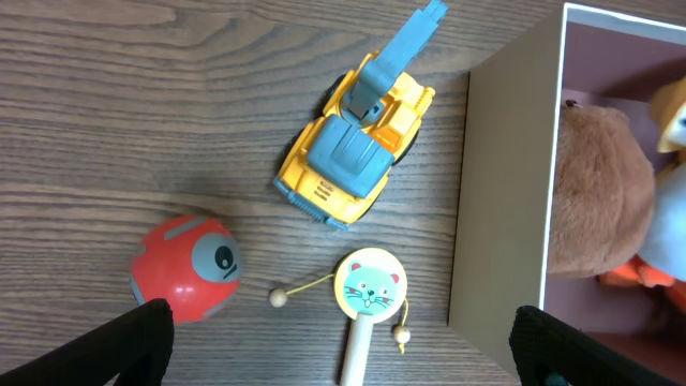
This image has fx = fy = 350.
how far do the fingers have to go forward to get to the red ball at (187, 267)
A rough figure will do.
3 inches
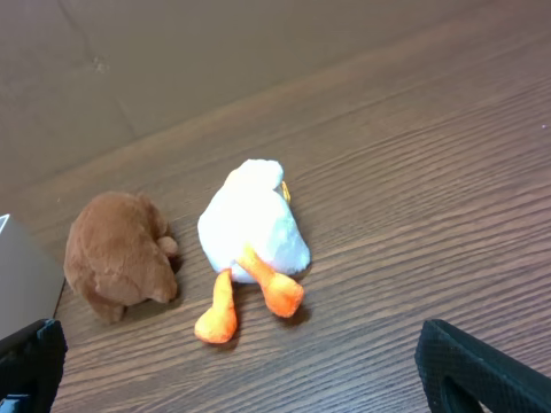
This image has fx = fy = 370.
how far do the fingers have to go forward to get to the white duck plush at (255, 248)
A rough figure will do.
6 inches
